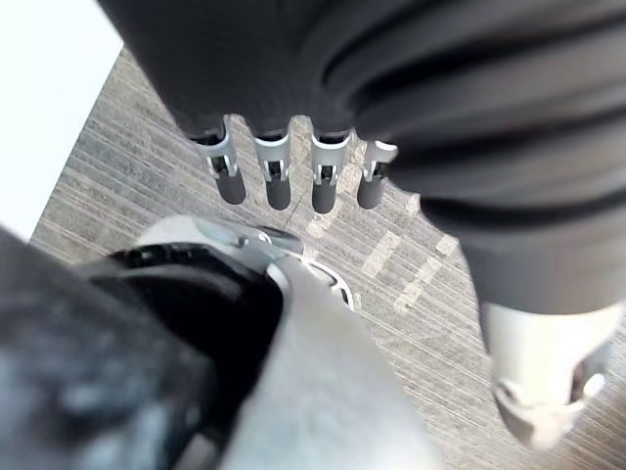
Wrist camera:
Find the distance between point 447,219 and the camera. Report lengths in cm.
Looks like 8.2cm.
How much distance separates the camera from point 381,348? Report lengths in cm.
Somewhere near 68.3cm.
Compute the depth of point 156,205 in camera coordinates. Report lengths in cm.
Depth: 59.4cm.
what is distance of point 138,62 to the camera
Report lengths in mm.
76mm.
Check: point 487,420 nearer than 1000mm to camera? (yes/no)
Yes.
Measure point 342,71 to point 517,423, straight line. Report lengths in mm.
roughly 141mm
